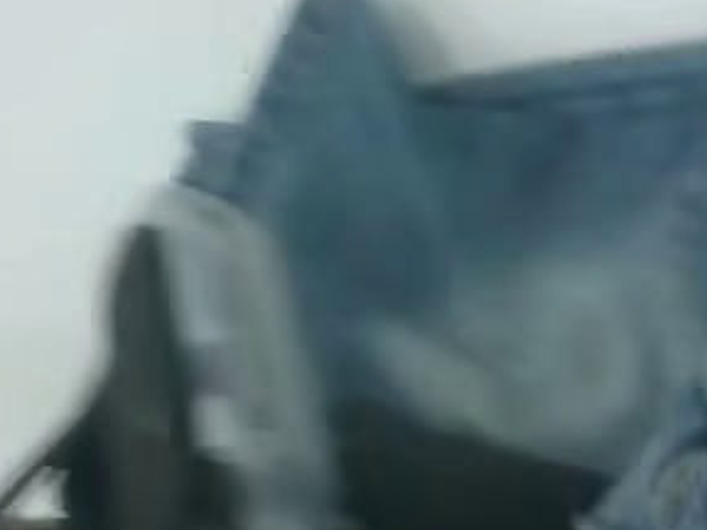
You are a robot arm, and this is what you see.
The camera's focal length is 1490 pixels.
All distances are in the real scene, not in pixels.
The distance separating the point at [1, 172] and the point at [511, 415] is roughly 36.5 centimeters.
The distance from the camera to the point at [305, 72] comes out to 52.4 centimeters.
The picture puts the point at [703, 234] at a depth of 40.3 centimeters.
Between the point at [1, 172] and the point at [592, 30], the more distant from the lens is the point at [1, 172].
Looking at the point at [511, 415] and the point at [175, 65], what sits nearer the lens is the point at [511, 415].
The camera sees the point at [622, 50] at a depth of 44.5 centimeters.
